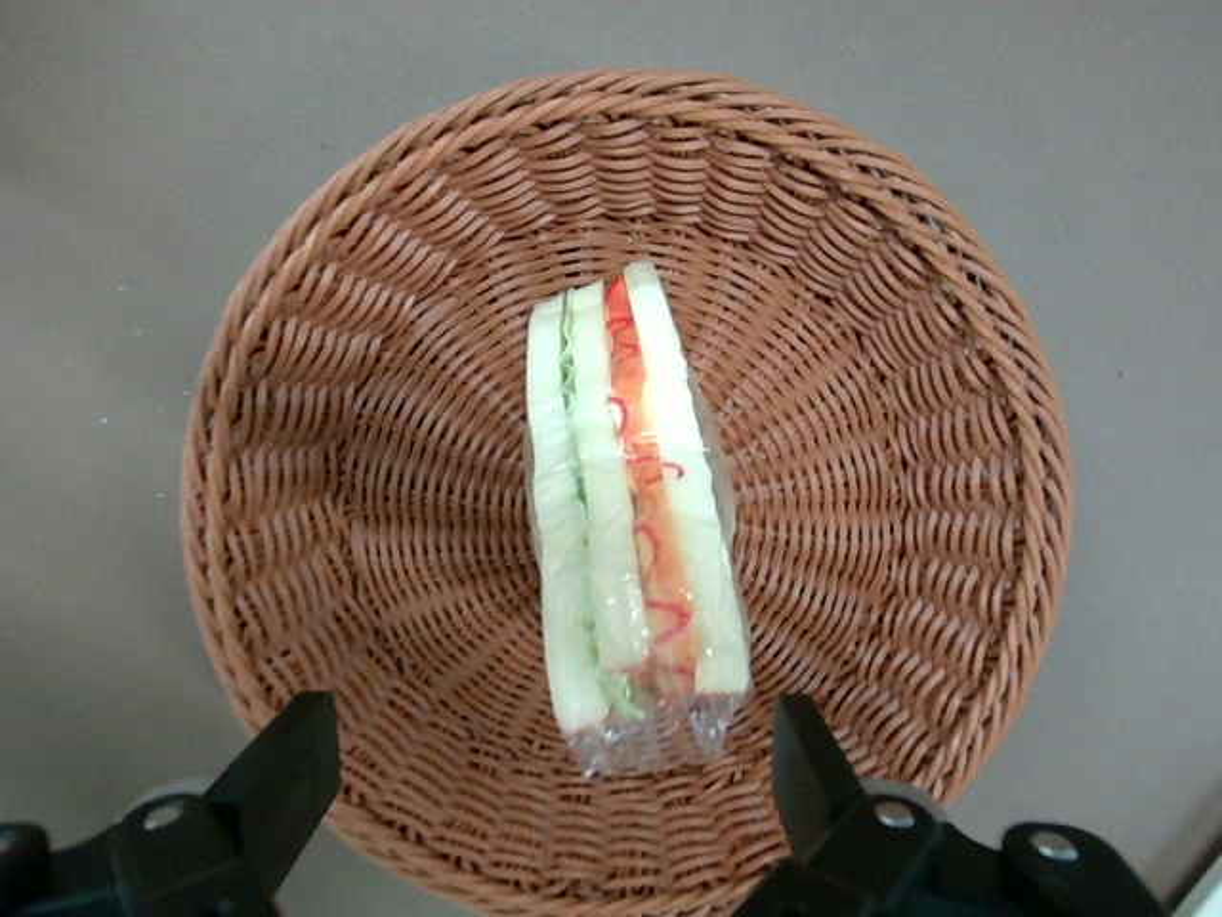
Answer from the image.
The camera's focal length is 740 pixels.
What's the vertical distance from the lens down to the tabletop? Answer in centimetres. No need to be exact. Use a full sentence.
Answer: The camera is 29 cm above the tabletop.
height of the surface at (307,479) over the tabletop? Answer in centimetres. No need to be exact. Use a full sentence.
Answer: Relative to the tabletop, the height of the surface at (307,479) is 2 cm.
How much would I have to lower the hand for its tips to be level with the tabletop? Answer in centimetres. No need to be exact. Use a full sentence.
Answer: To bring its tips level with the tabletop, the hand must descend 14 cm.
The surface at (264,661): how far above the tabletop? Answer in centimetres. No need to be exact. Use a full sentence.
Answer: Relative to the tabletop, the height of the surface at (264,661) is 5 cm.
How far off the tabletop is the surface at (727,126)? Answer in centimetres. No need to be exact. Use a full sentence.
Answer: Measured up from the tabletop, the surface at (727,126) is at 6 cm.
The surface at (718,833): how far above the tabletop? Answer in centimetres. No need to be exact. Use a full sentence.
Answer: Relative to the tabletop, the height of the surface at (718,833) is 4 cm.
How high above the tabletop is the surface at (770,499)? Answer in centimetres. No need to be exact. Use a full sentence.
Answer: Measured up from the tabletop, the surface at (770,499) is at 2 cm.
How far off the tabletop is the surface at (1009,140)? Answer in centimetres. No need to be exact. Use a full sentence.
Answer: Relative to the tabletop, the height of the surface at (1009,140) is 0 cm.
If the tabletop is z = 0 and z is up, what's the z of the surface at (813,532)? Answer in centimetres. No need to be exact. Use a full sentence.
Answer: Relative to the tabletop, the height of the surface at (813,532) is 2 cm.
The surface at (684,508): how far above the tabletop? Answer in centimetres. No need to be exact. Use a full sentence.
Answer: Relative to the tabletop, the height of the surface at (684,508) is 10 cm.
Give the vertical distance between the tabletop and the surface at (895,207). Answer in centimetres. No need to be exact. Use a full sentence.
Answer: Relative to the tabletop, the height of the surface at (895,207) is 6 cm.
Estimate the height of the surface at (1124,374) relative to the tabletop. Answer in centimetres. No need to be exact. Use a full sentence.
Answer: Relative to the tabletop, the height of the surface at (1124,374) is 0 cm.
